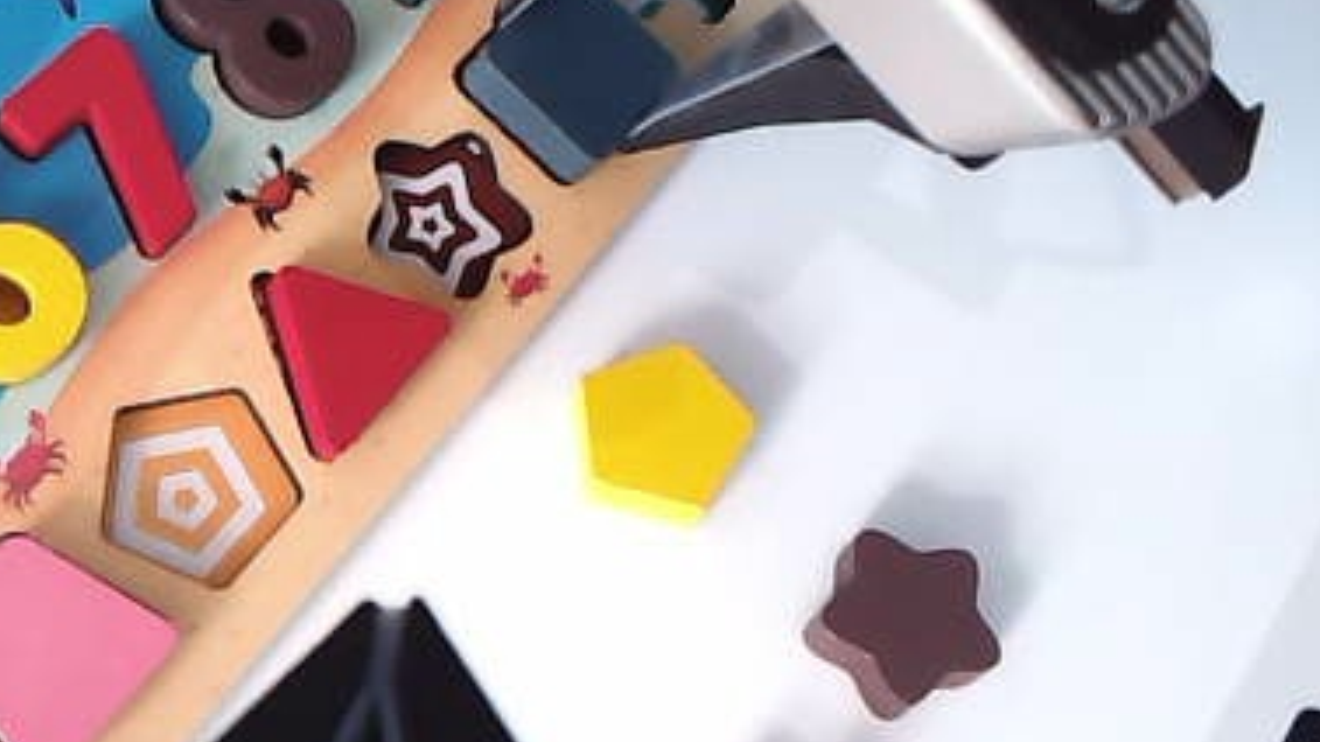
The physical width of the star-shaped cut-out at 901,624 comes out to thirty-three millimetres.
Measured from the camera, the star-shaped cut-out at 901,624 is three hundred one millimetres away.
